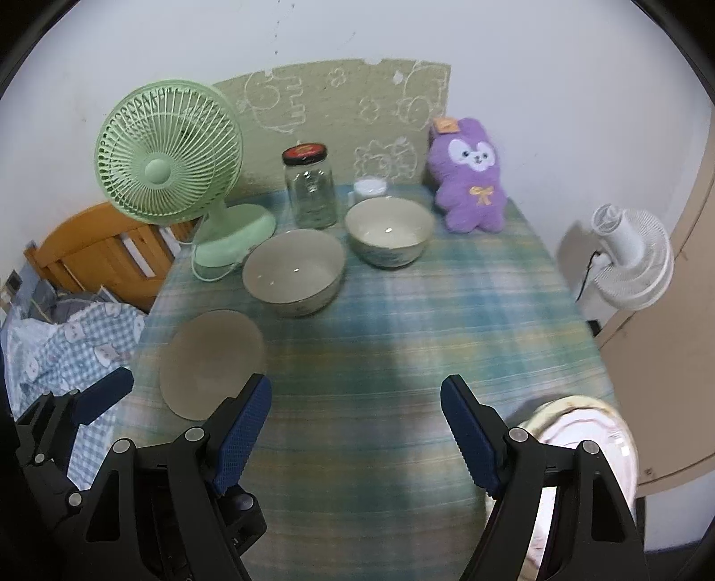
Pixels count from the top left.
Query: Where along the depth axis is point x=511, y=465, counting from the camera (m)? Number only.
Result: 0.062
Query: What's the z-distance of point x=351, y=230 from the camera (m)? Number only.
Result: 0.361
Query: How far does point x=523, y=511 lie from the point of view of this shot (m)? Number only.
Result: 0.043
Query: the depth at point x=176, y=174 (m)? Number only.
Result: 0.254
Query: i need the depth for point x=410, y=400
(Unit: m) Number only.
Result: 0.281
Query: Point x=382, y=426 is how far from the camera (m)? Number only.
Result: 0.266
